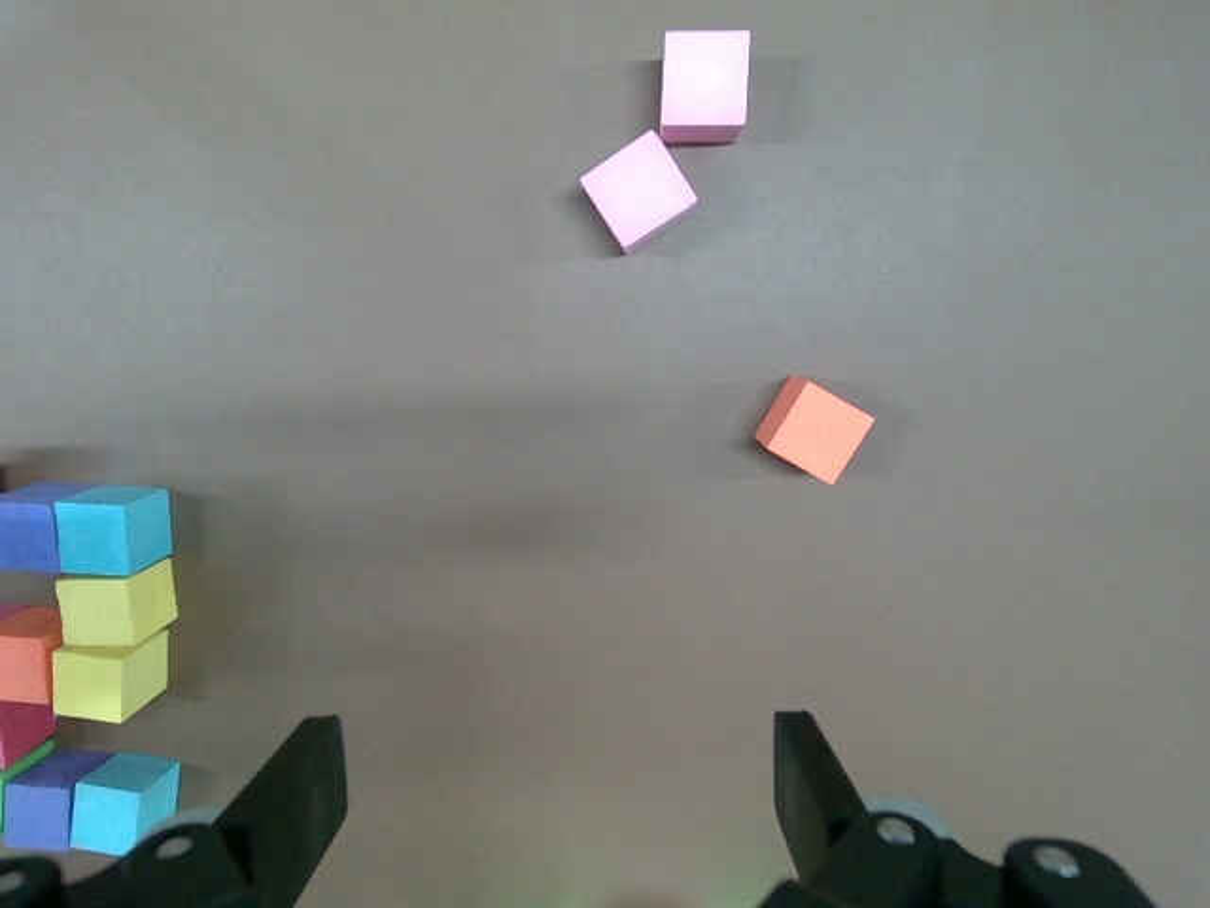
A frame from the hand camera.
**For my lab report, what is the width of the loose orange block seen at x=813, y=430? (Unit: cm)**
7.5 centimeters

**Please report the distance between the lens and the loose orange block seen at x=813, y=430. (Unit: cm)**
54.4 centimeters

